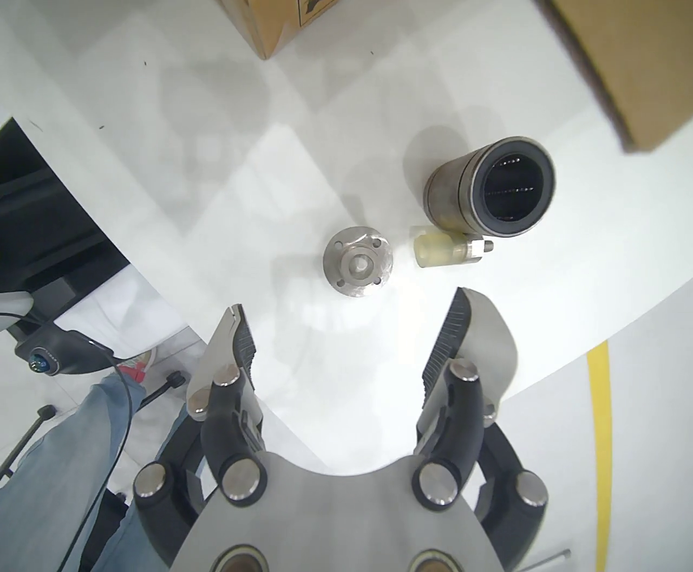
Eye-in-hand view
Judge whether point 561,467 lies more than 3 meters away from the camera. Write 1 for yes and 0 for no. 0
What's the range from the camera to point 332,24? I need it in metres. 0.175
For point 216,272 and point 349,80, whose distance to the camera is larger? point 216,272
Find out if point 153,205 is farther than 0.083 meters from the camera
Write 1 for yes and 0 for no. 1
Next, the distance between point 561,467 and point 216,272. I need it in metres. 1.729
What distance separates point 424,45 from the camera? I need it in metres. 0.185
So how far away from us is point 576,170 in this picture? I need it in metres. 0.225
Tell me the distance between point 349,80 and point 153,205. I need it in metres. 0.178
